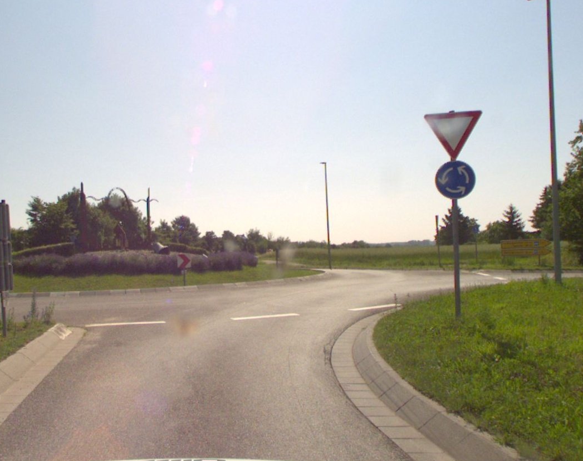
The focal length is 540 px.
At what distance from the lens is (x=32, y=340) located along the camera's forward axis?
7618 mm

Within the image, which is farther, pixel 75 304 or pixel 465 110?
pixel 75 304

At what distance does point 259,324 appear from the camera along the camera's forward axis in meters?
10.6

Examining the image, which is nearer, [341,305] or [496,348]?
[496,348]

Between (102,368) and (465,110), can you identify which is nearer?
(102,368)

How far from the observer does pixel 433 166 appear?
31.6 feet

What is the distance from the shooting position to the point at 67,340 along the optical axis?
28.0ft

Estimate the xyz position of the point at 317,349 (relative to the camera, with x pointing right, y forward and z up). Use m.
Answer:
(0.31, 8.34, -1.77)

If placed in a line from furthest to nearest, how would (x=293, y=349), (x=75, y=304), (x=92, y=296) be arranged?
(x=92, y=296) → (x=75, y=304) → (x=293, y=349)

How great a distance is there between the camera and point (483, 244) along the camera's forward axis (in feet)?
170

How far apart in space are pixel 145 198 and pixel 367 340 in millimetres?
23164

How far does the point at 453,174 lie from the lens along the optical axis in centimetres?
926

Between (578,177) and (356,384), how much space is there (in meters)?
47.2

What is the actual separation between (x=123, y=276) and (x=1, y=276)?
12610 mm

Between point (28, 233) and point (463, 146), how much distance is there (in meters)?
51.5

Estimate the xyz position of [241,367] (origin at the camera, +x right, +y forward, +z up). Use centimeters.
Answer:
(-69, 693, -174)

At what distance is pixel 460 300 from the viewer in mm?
12932

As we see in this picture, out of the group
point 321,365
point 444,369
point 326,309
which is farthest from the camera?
point 326,309

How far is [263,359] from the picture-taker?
7530 millimetres

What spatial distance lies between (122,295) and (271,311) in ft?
19.3

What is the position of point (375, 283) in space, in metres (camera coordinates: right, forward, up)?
(2.75, 20.42, -1.91)

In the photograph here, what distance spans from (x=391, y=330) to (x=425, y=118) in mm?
3364

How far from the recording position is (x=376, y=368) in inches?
262
